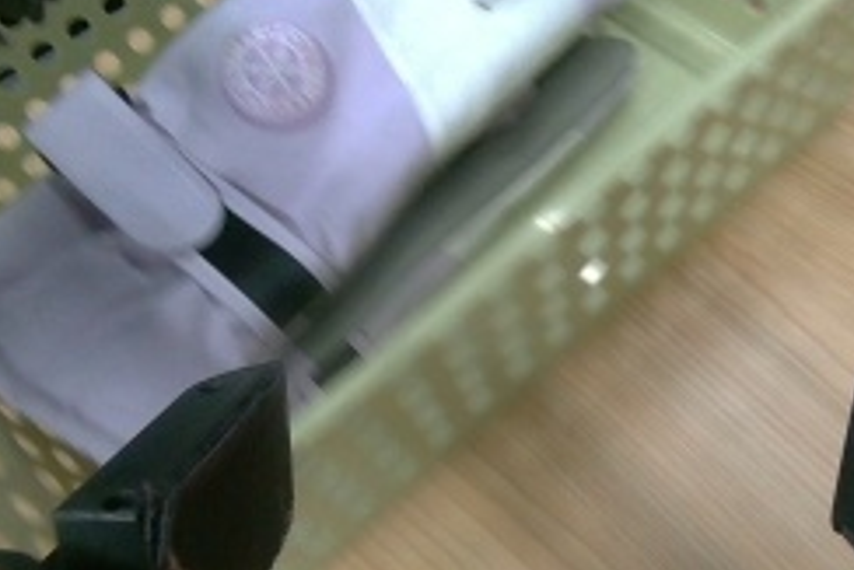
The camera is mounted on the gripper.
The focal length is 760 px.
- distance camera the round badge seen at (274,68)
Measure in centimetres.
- About 20.5 cm from the camera.
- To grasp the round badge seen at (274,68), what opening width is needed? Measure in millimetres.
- Somewhere near 28 mm.
